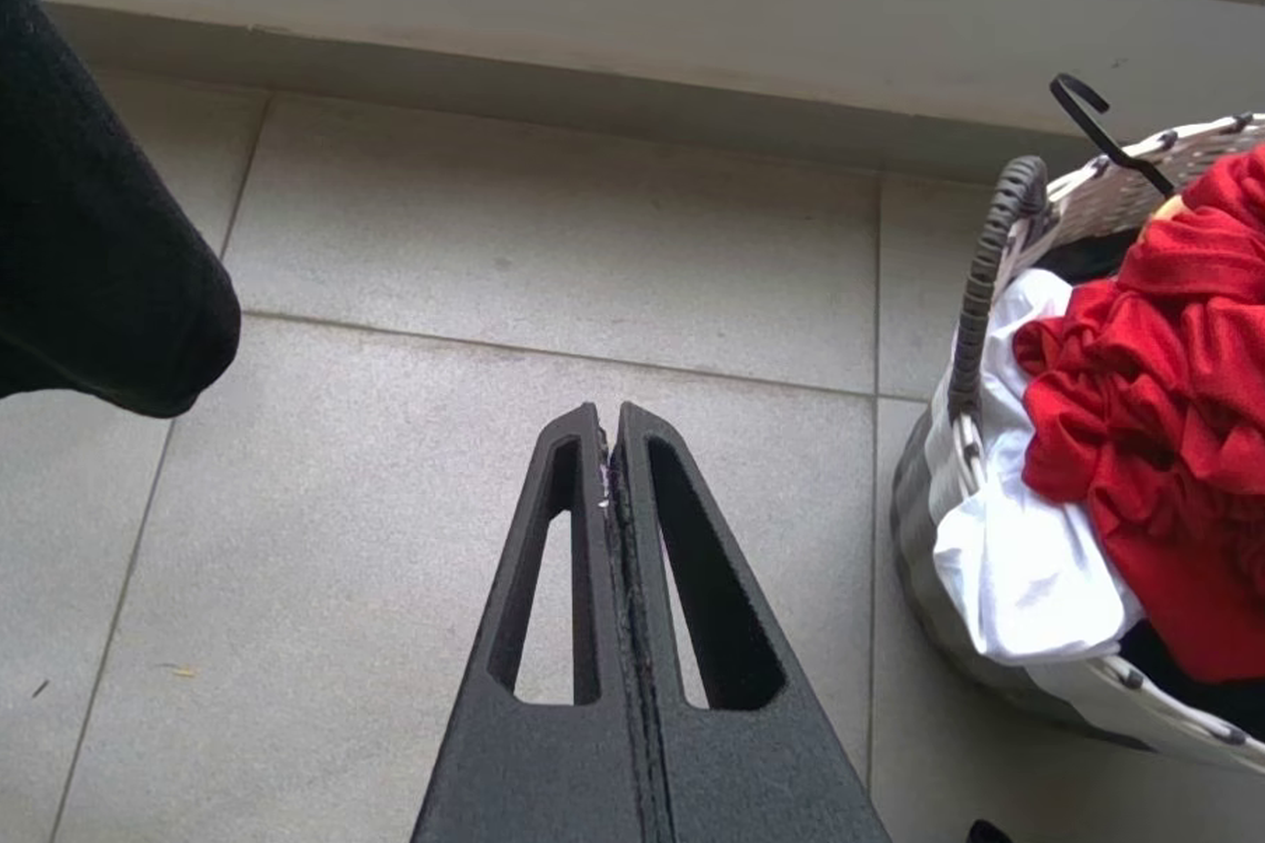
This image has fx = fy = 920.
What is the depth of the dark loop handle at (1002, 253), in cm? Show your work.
Real span: about 12.7 cm
Endpoints: (950, 413), (1035, 156)
Span in pixels = sqrt((1035 - 950)^2 + (413 - 156)^2) = 271 px
Distance = focal length * real span / span in pixels = 920 * 12.7 / 271 = 43.1 cm
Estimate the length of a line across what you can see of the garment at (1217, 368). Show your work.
Real span: about 25.5 cm
Endpoints: (1217, 163), (1217, 681)
Span in pixels = 681 - 163 = 518 px
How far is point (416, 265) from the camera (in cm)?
87.3
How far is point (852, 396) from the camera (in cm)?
84.2
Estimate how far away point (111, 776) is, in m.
0.728
